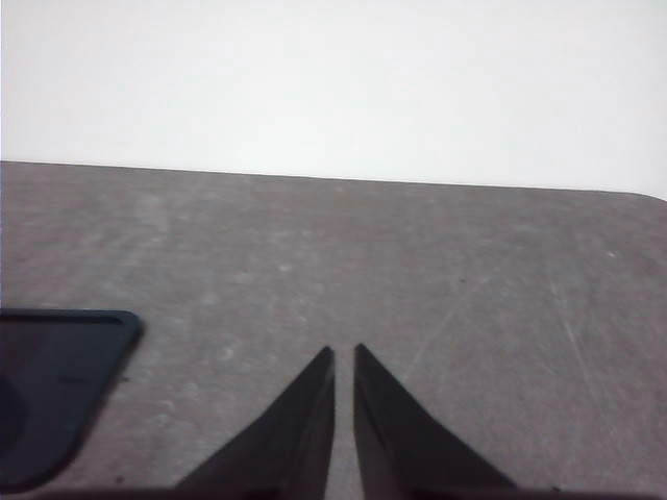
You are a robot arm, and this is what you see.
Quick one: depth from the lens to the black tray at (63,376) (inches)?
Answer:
13.4 in
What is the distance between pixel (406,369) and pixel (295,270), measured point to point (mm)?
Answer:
174 mm
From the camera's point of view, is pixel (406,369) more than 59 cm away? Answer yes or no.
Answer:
no
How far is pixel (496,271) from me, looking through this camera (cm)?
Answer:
51.4 cm
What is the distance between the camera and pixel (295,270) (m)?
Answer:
0.493 m
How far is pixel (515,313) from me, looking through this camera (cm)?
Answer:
44.8 cm
